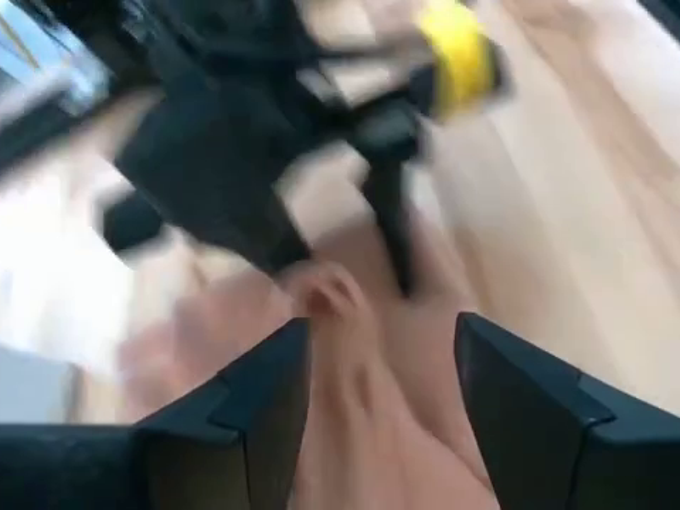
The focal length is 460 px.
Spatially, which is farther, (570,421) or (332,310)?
(332,310)

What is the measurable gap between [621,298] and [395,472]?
0.398 ft

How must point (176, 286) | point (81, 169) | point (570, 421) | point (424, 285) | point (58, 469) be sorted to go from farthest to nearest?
point (81, 169) > point (176, 286) > point (424, 285) > point (570, 421) > point (58, 469)

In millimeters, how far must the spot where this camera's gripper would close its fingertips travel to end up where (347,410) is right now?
118

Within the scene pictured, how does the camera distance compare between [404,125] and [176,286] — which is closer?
[404,125]

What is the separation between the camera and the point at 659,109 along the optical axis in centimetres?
22.1

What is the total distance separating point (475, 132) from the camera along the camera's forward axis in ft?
0.86

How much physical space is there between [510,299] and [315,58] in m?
0.14

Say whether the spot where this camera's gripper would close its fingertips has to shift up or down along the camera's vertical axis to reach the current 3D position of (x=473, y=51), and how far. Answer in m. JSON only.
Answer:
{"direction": "up", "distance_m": 0.088}

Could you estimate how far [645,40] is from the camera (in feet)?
0.79

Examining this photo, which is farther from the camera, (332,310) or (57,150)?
(57,150)

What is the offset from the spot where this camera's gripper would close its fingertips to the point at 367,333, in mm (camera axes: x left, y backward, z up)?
(-2, -120, -19)

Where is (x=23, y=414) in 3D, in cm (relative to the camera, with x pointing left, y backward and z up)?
(19.7, -28.4, -9.9)

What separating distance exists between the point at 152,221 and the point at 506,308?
0.17m

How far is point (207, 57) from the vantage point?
160mm

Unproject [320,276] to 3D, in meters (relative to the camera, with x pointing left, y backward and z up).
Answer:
(0.010, -0.236, -0.011)

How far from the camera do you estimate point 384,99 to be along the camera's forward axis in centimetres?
18.5

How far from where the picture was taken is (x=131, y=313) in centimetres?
31.8

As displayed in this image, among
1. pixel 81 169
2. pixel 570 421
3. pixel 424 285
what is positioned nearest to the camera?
pixel 570 421

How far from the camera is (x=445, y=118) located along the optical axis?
166mm

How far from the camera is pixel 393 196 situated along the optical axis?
193mm

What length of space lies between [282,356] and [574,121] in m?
0.22

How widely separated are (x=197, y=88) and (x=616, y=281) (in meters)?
0.18

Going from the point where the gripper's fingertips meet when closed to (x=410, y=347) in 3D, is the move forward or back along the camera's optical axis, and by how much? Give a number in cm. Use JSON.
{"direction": "forward", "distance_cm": 11.2}

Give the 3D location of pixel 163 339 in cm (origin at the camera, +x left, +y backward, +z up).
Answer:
(11.3, -29.4, -5.4)

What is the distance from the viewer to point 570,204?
8.60 inches

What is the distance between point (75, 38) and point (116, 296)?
9.48 inches
